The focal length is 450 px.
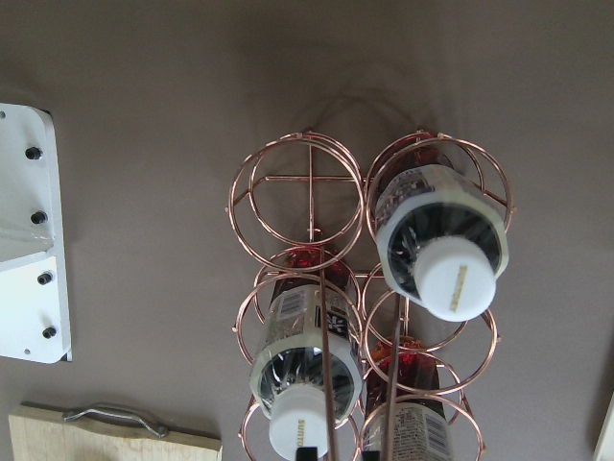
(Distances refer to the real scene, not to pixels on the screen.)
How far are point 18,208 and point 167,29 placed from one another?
20.8 centimetres

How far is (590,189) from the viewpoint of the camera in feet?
1.211

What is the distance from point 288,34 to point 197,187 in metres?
0.151

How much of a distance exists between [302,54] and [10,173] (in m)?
0.274

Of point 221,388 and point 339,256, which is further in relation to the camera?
point 221,388

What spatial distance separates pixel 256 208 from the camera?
39.1 cm

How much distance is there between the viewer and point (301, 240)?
407 millimetres

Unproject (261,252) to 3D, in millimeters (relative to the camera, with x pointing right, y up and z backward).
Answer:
(-43, -18, -414)

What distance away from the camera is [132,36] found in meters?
0.365

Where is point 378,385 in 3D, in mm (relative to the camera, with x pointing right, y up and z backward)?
(62, -133, -391)

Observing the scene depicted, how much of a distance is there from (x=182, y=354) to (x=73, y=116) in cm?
24.9

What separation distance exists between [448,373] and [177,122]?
34.5 centimetres

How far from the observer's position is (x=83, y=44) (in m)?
0.371

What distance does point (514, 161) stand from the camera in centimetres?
36.8

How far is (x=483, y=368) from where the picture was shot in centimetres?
38.7

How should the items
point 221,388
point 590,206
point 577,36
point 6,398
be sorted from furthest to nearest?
1. point 6,398
2. point 221,388
3. point 590,206
4. point 577,36

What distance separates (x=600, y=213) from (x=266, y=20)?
1.043 ft

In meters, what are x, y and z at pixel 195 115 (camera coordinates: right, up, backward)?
(-0.096, 0.100, -0.381)

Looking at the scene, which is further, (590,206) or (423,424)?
(590,206)

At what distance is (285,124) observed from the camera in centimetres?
37.6

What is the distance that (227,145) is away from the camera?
0.386 m

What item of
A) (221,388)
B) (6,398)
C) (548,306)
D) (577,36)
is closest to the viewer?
(577,36)
